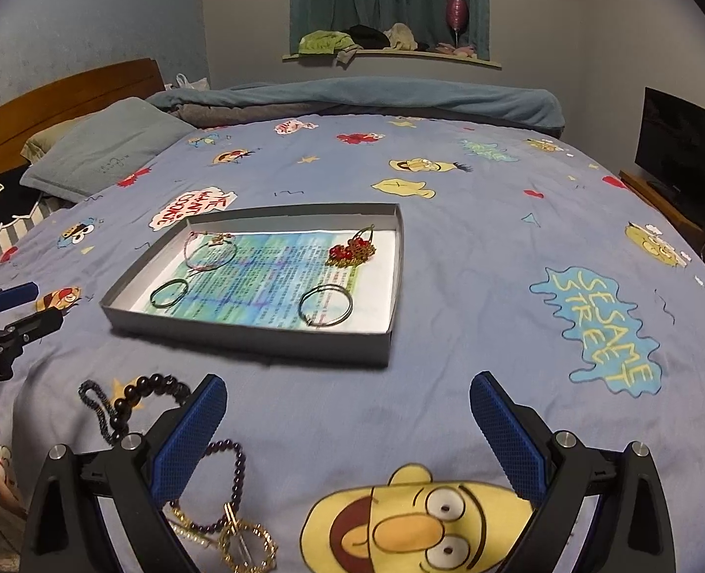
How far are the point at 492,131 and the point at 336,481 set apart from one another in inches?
41.62

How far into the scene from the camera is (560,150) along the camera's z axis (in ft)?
2.301

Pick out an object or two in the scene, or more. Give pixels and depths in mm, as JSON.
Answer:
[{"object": "tray", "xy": [251, 338], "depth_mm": 206}]

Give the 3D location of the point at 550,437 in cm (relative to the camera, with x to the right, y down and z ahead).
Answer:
(5.6, 4.2, 6.4)

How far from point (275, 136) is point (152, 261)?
66.1cm

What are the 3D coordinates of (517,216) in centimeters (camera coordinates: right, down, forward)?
(23.1, -10.0, 37.5)

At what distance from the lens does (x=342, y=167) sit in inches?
21.78

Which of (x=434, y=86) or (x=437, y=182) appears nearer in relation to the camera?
(x=437, y=182)

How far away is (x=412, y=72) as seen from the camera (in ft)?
5.917

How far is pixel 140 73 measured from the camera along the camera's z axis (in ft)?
3.596

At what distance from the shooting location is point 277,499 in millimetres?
141

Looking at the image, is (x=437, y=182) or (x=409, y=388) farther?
(x=437, y=182)

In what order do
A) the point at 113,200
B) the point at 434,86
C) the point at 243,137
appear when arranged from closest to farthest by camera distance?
1. the point at 113,200
2. the point at 243,137
3. the point at 434,86

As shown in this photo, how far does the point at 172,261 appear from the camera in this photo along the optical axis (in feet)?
1.142

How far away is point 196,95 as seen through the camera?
1.060 meters

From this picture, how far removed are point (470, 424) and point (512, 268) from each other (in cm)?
18.6

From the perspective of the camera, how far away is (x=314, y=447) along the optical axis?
0.531 feet
